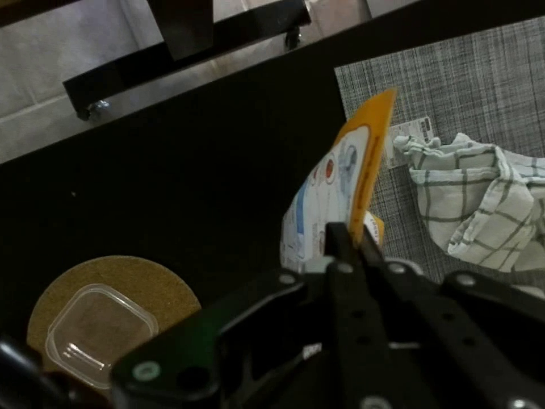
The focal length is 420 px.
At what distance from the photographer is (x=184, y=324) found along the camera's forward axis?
10.0cm

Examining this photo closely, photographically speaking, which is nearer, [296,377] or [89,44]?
[296,377]

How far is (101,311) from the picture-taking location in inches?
16.24

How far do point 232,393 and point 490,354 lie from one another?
2.20 inches

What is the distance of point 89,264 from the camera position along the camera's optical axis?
17.01 inches

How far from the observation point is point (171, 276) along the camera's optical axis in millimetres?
446

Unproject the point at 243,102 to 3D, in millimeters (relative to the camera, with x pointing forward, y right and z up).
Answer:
(444, -31, 109)

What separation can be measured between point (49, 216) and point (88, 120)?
77.6cm

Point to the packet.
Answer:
[328,188]

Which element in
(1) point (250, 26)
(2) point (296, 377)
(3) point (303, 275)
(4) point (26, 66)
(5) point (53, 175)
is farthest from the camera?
(4) point (26, 66)

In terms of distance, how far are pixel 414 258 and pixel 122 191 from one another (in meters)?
0.335

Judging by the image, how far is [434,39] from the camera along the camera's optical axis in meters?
0.459

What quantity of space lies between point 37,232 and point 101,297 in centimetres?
10.0

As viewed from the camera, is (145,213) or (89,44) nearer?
(145,213)

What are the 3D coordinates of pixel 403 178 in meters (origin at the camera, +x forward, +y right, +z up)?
(0.472, 0.148, 0.030)

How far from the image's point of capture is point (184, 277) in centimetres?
45.5

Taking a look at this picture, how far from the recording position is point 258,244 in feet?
1.515

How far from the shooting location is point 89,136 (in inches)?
16.85
